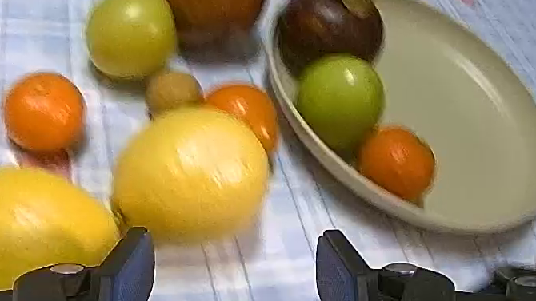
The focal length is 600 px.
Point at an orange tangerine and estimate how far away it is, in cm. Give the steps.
Pixel: (396, 162)
Edges: (362, 143), (434, 179)
Span in the image = sqrt((434 - 362)^2 + (179 - 143)^2) = 80 px
True span ≈ 4.1 cm
Distance = focal length * true span / span in the image = 600 * 4.1 / 80 = 30.8 cm
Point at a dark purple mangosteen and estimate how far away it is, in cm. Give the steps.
Pixel: (328, 30)
Edges: (274, 30), (379, 9)
Span in the image = sqrt((379 - 274)^2 + (30 - 9)^2) = 107 px
True span ≈ 6.1 cm
Distance = focal length * true span / span in the image = 600 * 6.1 / 107 = 34.2 cm
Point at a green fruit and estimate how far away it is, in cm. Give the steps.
Pixel: (340, 98)
Edges: (302, 73), (377, 125)
Span in the image = sqrt((377 - 302)^2 + (125 - 73)^2) = 91 px
True span ≈ 4.6 cm
Distance = focal length * true span / span in the image = 600 * 4.6 / 91 = 30.3 cm
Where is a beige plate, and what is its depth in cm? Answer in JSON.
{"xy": [492, 114], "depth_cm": 38.6}
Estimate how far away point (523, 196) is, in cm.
33.1
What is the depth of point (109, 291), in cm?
10.6
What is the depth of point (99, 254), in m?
0.187
